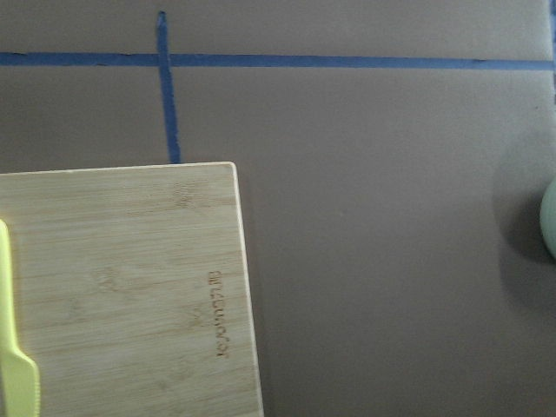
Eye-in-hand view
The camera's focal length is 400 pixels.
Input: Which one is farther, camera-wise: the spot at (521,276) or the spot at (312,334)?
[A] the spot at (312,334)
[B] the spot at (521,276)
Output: B
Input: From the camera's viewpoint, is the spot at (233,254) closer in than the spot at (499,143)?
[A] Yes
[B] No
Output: A
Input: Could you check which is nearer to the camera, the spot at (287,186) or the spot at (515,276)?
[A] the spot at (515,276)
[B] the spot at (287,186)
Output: B
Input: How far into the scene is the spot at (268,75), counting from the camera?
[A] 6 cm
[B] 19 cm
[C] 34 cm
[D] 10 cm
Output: C
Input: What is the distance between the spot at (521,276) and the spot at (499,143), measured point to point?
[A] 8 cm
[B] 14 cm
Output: B
